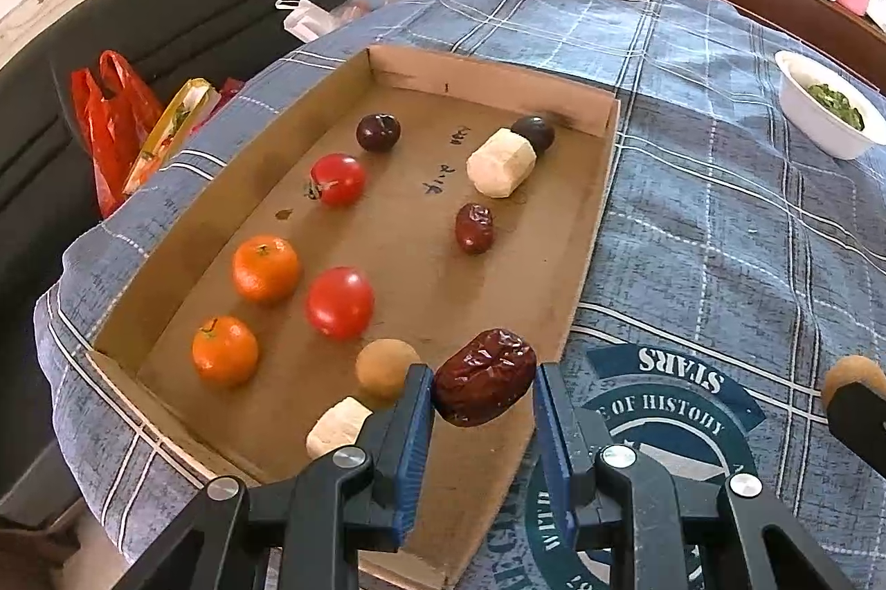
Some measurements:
Tell me the actual length of the wrinkled red date at <489, 373>. Report lengths in m. Tell me briefly.

Around 0.032 m, longest side.

How far apart, point to point, are the shallow cardboard tray at <439, 295> and the wrinkled red date at <489, 373>, in m? Tell me briefly.

Around 0.106 m.

Does the wrinkled red date at <489, 373> measure less than 0.04 m from side to side? Return a boolean.

True

What's the depth to the red tomato at <339, 297>, in m? Tell me briefly.

Depth: 0.183 m.

For my depth test, please say which of the shallow cardboard tray and the wrinkled red date at <489, 373> is the farther object. Tell me briefly.

The shallow cardboard tray lies farther out.

